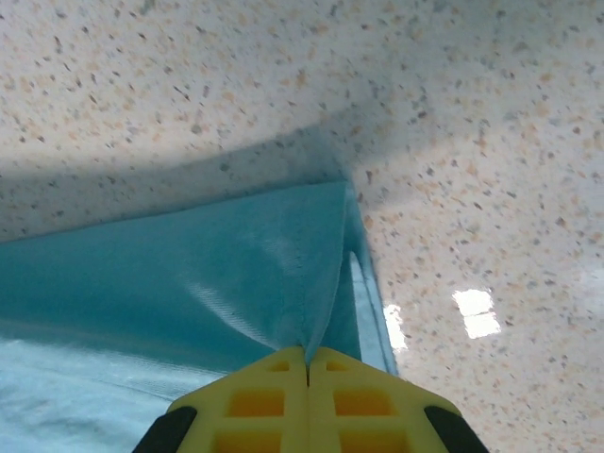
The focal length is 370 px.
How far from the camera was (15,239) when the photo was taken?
16.4cm

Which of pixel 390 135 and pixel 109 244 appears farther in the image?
pixel 109 244

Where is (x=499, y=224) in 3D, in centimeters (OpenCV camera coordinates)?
(7.3, -0.2, 13.7)

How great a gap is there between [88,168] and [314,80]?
98 millimetres

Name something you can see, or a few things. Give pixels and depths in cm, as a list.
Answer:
- shirt [217,273]: 14.9 cm

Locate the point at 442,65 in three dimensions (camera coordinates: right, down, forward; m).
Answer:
(0.046, -0.055, 0.123)

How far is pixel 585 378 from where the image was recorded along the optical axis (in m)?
0.153

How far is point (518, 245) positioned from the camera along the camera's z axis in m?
0.139

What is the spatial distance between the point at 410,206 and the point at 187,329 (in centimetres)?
10.6

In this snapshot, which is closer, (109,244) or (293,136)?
(293,136)

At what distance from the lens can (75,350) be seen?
16.5 centimetres

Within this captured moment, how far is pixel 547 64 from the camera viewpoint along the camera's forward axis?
0.391 feet

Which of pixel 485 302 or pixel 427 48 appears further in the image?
pixel 485 302

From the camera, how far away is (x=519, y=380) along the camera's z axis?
0.157 m

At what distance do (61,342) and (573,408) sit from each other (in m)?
0.228

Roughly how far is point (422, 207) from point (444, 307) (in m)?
0.044

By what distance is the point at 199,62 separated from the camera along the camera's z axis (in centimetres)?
13.1

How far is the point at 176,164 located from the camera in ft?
0.473
